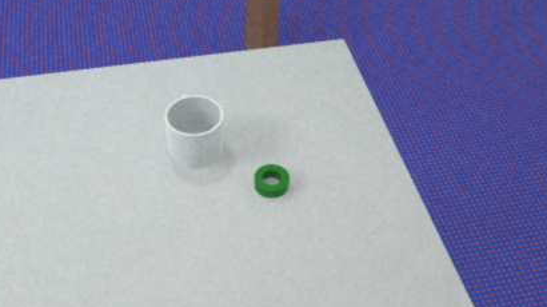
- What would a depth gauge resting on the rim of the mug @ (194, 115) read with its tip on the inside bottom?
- 7.4 cm
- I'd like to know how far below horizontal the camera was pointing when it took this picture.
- 47 deg
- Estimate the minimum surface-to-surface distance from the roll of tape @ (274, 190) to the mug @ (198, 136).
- 7.5 cm
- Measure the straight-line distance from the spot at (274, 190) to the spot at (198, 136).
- 14.8 cm
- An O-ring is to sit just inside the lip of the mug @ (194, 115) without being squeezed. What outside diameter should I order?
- 8.8 cm
